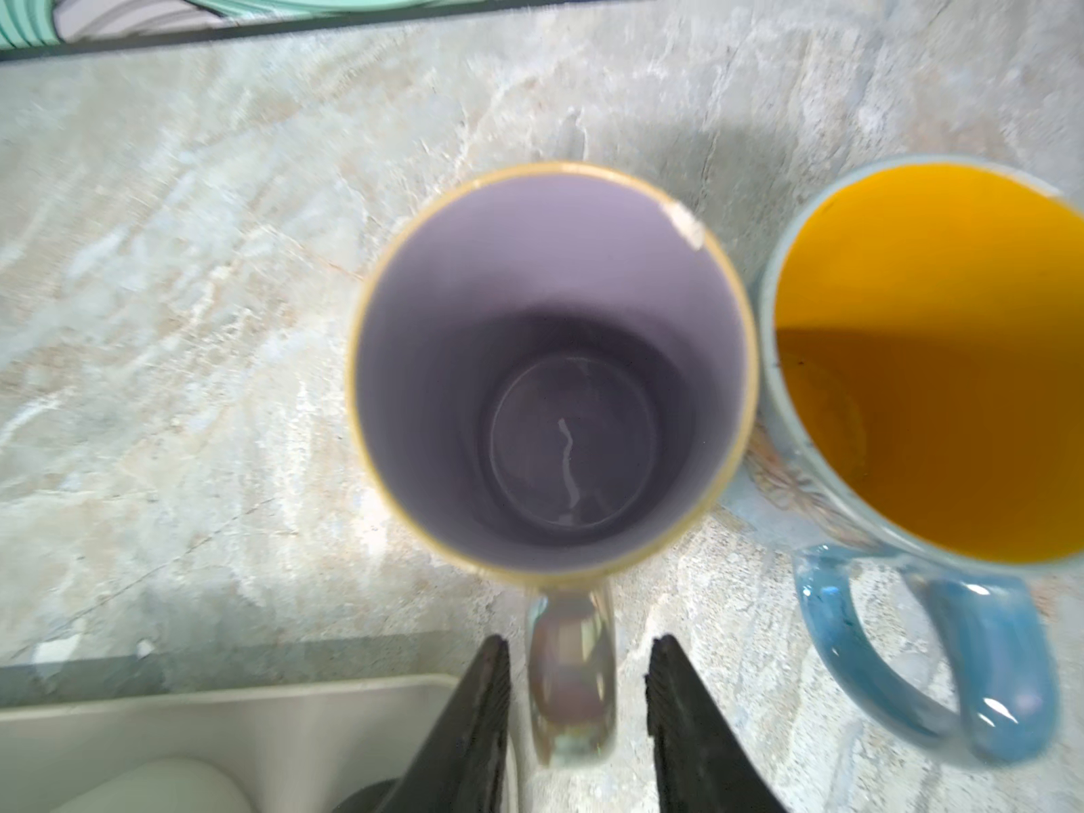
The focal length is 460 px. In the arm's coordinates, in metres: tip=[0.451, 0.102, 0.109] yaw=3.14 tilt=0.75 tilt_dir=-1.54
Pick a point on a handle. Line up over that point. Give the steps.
Handle: pixel (583, 735)
Where the gripper would land: (572, 661)
Error right in the image ~ 0.002 m
Error up in the image ~ -0.013 m
Image right, in the arm's axes = (cos(yaw), sin(yaw)) = (cos(3.14), sin(3.14)) = (-1.000, 0.002)
Image up, in the arm's axes = (-sin(yaw), cos(yaw)) = (-0.002, -1.000)
Move = error right * image right + error up * image up = 0.002 * (-1.000, 0.002) + (-0.013) * (-0.002, -1.000) = (-0.002, 0.013) m
New position = tip + move = (0.451, 0.102) + (-0.002, 0.013) = (0.449, 0.115) m
Length of the move = sqrt((-0.002)**2 + 0.013**2) = 0.013 m
Lined up before the move (within 0.02 m)? 0.013 < 0.02, so yes
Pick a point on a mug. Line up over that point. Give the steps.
Mug: pixel (601, 467)
Where the gripper would land: (572, 661)
Error right in the image ~ 0.010 m
Error up in the image ~ 0.051 m
Image right, in the arm's axes = (cos(yaw), sin(yaw)) = (cos(3.14), sin(3.14)) = (-1.000, 0.002)
Image up, in the arm's axes = (-sin(yaw), cos(yaw)) = (-0.002, -1.000)
Move = error right * image right + error up * image up = 0.010 * (-1.000, 0.002) + 0.051 * (-0.002, -1.000) = (-0.010, -0.051) m
New position = tip + move = (0.451, 0.102) + (-0.010, -0.051) = (0.441, 0.051) m
Length of the move = sqrt((-0.010)**2 + (-0.051)**2) = 0.052 m
Lined up before the move (within 0.02 m)? 0.052 >= 0.02, so no
